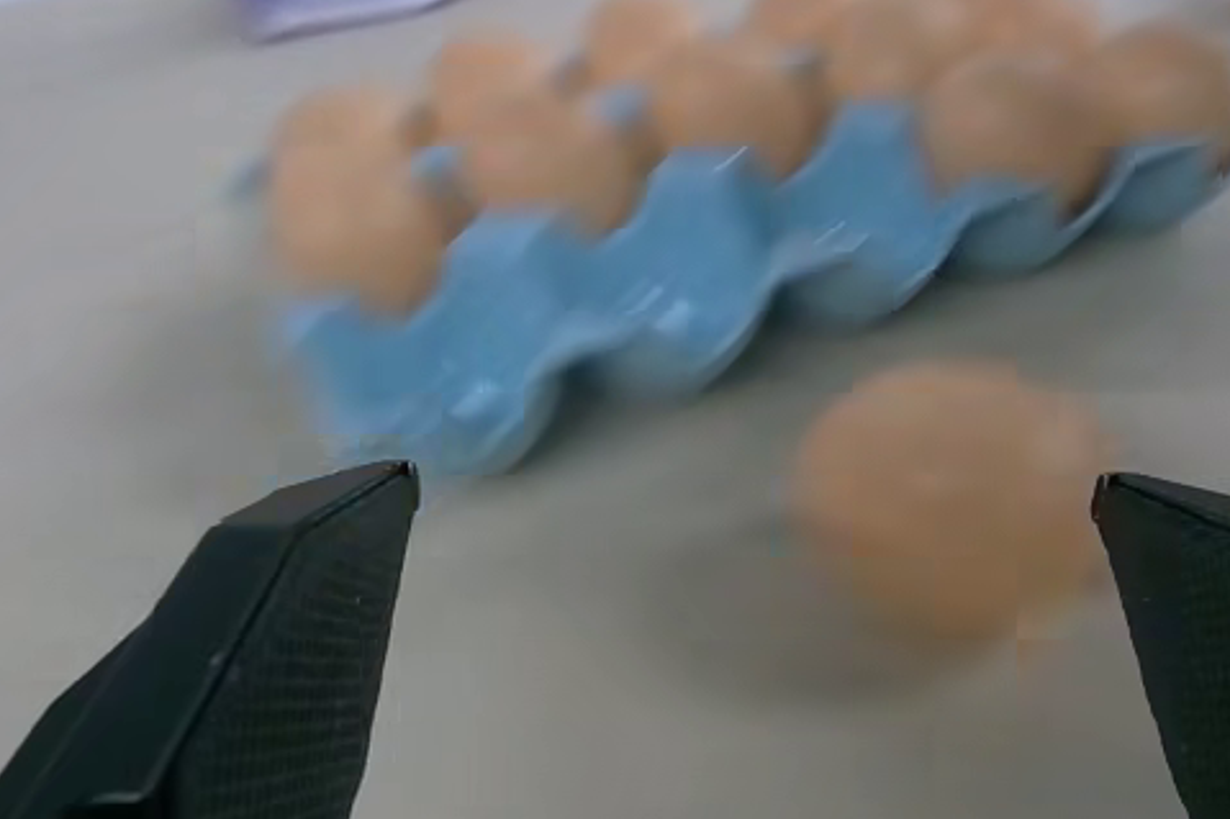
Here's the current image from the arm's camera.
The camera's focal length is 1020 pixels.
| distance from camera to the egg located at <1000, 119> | 23 centimetres |
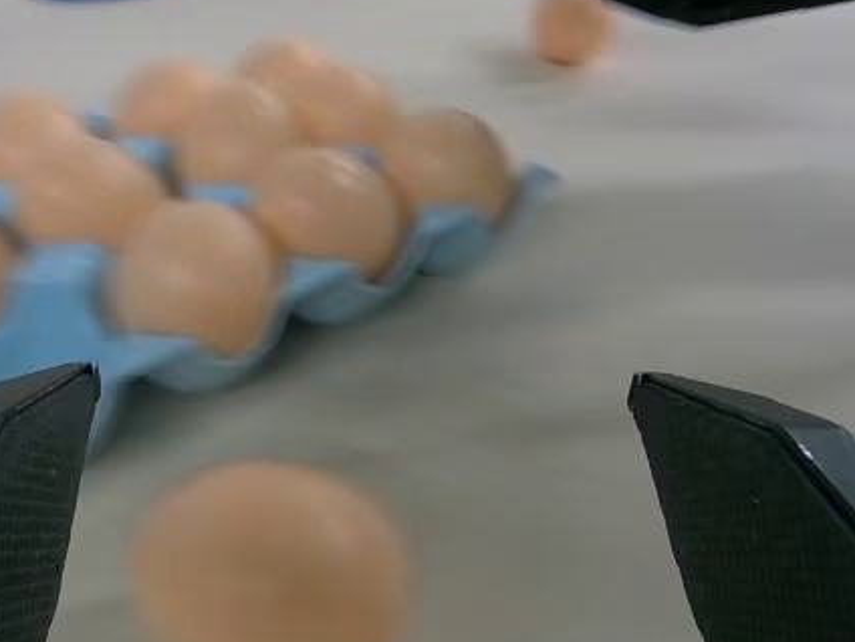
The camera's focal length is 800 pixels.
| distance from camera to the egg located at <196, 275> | 20 centimetres |
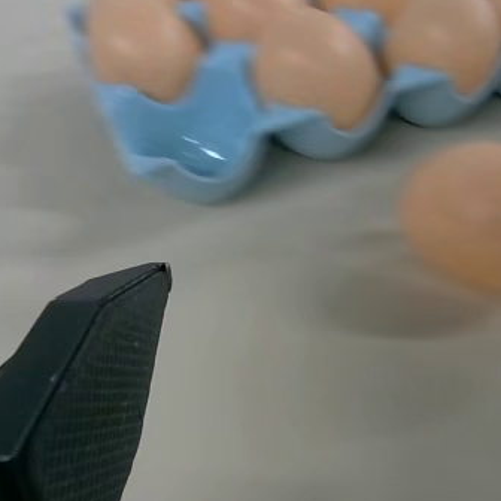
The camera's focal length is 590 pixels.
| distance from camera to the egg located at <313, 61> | 20 centimetres |
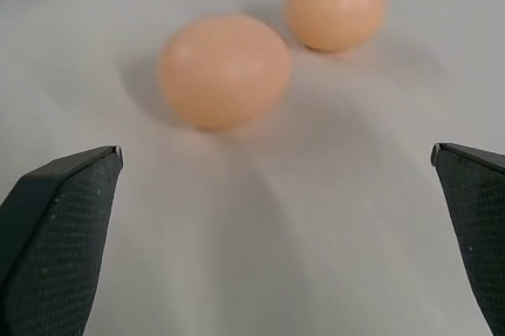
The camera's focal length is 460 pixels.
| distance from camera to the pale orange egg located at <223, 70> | 16 centimetres |
